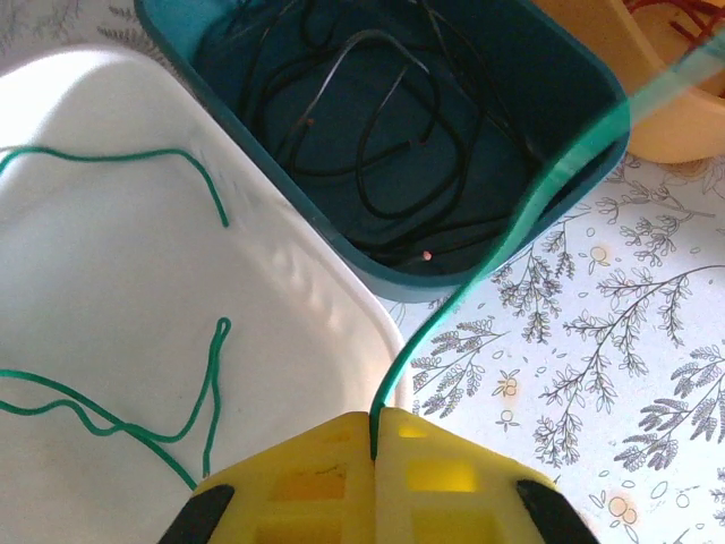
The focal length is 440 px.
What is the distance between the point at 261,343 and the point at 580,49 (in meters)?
0.211

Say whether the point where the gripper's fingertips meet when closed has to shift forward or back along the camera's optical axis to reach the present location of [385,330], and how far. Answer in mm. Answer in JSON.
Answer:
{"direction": "forward", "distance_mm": 72}

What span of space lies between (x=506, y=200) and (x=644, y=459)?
15.1 cm

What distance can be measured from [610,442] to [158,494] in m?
0.218

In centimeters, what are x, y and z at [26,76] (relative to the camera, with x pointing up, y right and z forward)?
(9.2, -16.0, 20.6)

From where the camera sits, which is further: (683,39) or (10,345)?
(683,39)

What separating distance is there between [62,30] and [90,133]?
0.371ft

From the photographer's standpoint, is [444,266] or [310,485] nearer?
[310,485]

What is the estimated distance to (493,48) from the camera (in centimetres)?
24.1

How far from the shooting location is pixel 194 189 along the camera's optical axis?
25.2cm

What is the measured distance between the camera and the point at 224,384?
21.8cm

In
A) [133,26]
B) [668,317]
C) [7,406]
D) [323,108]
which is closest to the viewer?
[7,406]

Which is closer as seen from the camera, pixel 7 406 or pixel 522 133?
pixel 7 406

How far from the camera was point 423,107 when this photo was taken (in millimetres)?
278

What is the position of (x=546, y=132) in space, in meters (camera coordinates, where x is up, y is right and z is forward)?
(0.077, 0.098, 0.239)

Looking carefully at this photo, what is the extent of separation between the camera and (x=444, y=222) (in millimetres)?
252

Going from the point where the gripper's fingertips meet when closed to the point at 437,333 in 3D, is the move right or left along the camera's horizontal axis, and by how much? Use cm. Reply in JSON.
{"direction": "right", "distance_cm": 3.6}

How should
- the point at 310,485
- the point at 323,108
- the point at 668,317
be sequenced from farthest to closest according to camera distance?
1. the point at 323,108
2. the point at 668,317
3. the point at 310,485

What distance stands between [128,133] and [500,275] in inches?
8.95

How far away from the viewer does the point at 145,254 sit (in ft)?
0.783

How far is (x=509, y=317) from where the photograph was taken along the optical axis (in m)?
0.237

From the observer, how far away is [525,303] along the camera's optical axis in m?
0.240

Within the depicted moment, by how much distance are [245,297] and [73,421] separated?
0.099 metres

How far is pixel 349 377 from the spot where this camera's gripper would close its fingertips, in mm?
131

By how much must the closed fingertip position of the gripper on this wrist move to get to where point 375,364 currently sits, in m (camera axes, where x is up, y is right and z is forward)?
(-0.012, 0.003, 0.131)

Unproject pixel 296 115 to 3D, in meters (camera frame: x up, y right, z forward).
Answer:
(0.098, -0.043, 0.272)

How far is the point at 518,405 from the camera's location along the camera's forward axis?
22.2 centimetres
